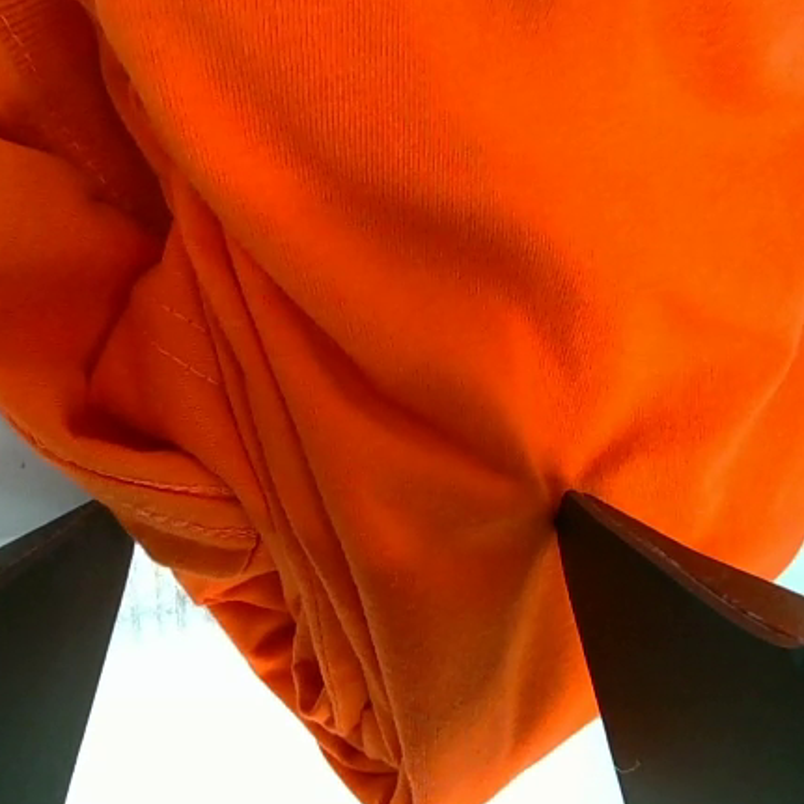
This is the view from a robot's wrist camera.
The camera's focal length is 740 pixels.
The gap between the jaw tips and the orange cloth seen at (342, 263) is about 6 cm.
